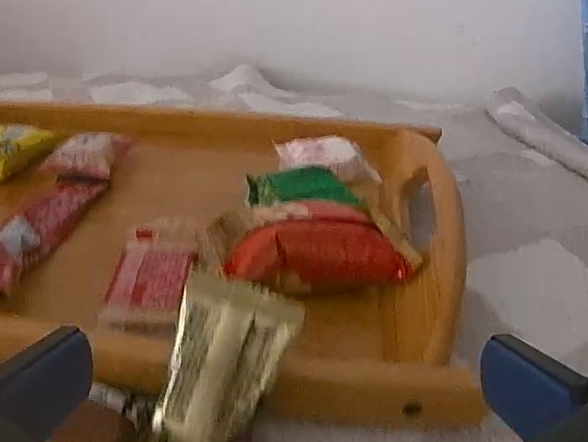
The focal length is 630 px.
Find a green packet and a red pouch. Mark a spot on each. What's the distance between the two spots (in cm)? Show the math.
Green packet: pixel (307, 183), depth ≈ 32.8 cm
Red pouch: pixel (50, 213), depth ≈ 30.4 cm
Difference across the image ≈ 13.2 cm
Depth difference = 32.8 - 30.4 = 2.4 cm
Straight-line distance = √(difference across the image² + depth difference²) = √(13.2² + 2.4²) = 13.4 cm
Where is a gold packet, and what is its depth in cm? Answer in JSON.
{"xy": [237, 328], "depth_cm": 19.6}
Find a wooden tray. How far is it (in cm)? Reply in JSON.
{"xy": [344, 369], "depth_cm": 20.6}
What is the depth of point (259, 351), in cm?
19.4
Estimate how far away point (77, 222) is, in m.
0.321
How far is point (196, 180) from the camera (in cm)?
37.3
